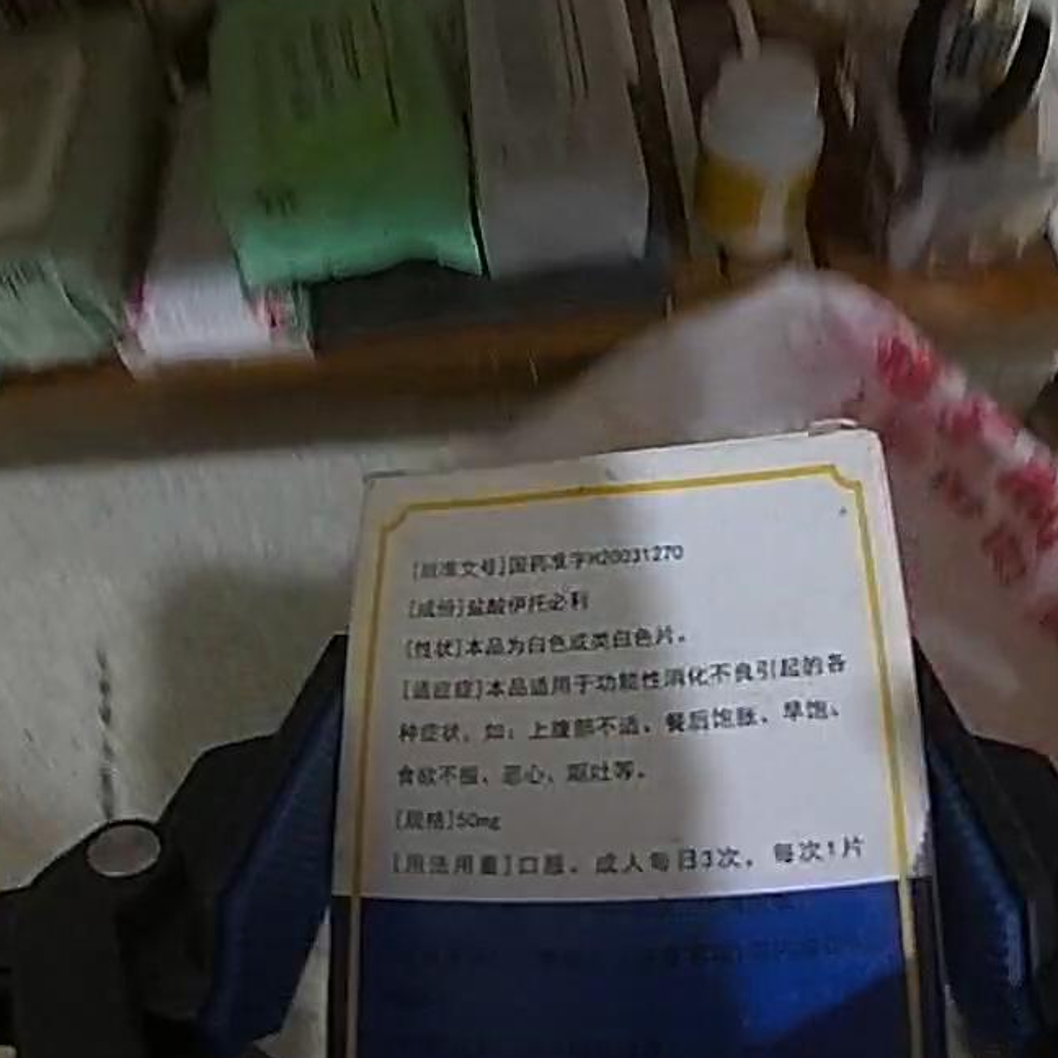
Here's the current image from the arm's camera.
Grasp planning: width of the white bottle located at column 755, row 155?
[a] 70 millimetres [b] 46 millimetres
[b]
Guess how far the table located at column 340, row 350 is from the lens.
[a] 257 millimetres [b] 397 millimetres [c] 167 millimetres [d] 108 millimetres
[b]
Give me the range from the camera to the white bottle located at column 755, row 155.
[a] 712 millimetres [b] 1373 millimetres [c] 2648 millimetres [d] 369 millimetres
[d]
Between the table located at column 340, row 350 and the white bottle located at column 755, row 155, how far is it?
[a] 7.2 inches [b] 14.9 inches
[a]
